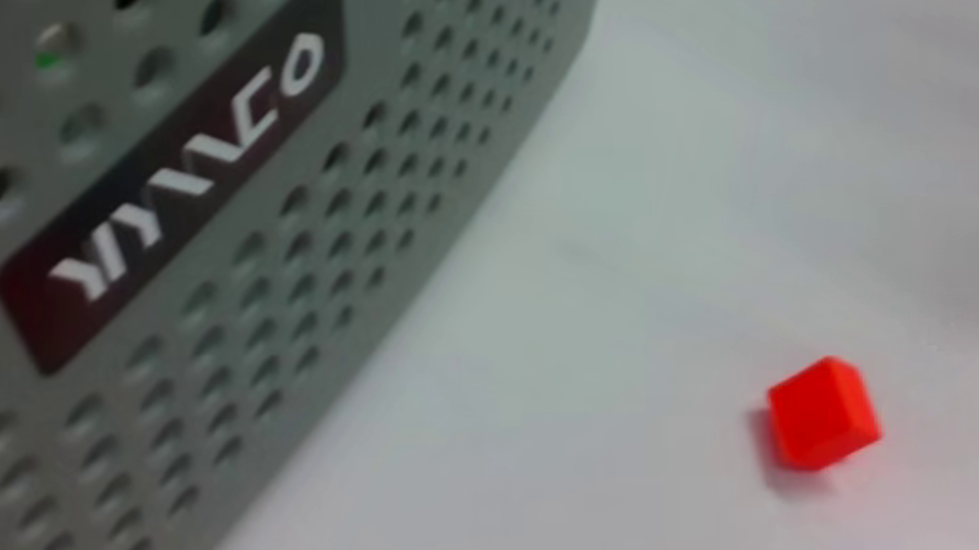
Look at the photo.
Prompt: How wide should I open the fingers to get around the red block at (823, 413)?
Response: 1.9 cm

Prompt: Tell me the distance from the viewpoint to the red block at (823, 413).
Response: 22.1 cm

